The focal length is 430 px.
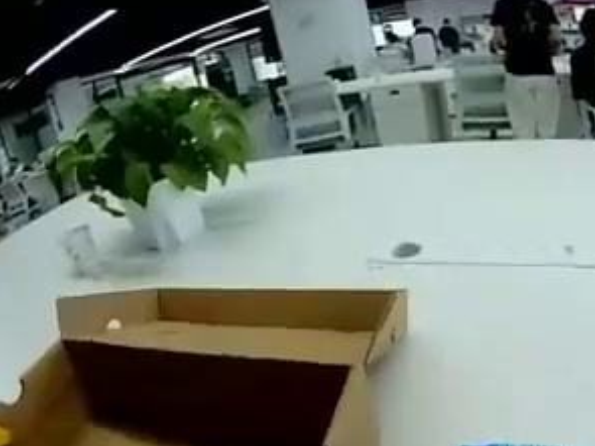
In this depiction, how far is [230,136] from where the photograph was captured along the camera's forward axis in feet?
2.42

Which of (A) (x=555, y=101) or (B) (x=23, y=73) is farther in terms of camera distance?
(B) (x=23, y=73)

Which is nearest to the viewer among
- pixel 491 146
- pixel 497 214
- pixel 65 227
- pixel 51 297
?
pixel 497 214

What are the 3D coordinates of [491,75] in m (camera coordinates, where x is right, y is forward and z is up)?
(1.387, 2.753, 1.103)

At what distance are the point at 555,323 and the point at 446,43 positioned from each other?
19.675 feet

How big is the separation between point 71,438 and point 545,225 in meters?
0.62

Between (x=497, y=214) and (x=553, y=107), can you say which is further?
(x=553, y=107)

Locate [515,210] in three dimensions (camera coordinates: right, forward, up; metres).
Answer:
(0.326, 0.583, 0.024)

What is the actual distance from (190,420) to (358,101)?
3443mm

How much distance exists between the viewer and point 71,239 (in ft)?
2.52

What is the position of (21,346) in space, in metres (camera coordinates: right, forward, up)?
(-0.435, 0.547, -0.180)

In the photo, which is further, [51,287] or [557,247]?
[51,287]

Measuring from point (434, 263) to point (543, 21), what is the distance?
8.394 feet

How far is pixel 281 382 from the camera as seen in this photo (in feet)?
0.88

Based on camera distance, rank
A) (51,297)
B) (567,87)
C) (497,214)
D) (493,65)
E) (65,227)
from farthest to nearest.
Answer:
(493,65), (567,87), (65,227), (51,297), (497,214)

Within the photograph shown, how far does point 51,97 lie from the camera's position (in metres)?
5.28

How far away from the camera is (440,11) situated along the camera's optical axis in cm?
534.5

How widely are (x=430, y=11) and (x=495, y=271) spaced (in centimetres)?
608.7

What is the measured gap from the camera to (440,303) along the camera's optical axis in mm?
420

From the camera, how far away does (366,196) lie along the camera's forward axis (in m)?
0.78

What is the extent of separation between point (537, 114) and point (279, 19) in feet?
12.57

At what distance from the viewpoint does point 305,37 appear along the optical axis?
514.6 centimetres

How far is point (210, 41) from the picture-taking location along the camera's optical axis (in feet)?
18.32
